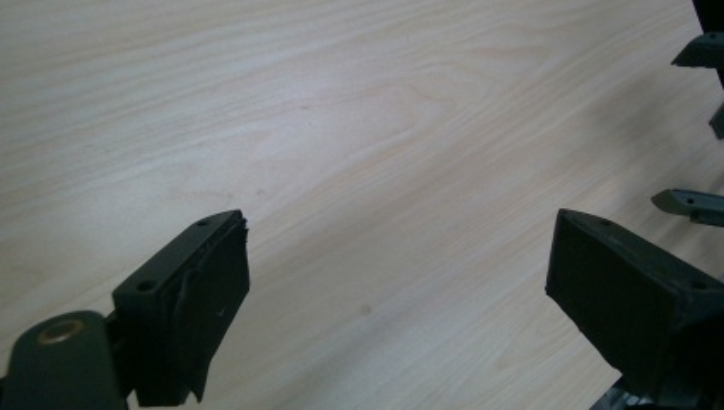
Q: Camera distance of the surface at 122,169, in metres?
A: about 0.16 metres
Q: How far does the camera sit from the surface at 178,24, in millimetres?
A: about 176 millimetres
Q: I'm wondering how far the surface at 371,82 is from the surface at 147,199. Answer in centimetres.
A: about 13 centimetres
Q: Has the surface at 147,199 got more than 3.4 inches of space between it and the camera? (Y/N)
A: Y
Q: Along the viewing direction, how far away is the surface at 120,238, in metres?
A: about 0.16 metres
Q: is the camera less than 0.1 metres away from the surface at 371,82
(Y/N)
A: N
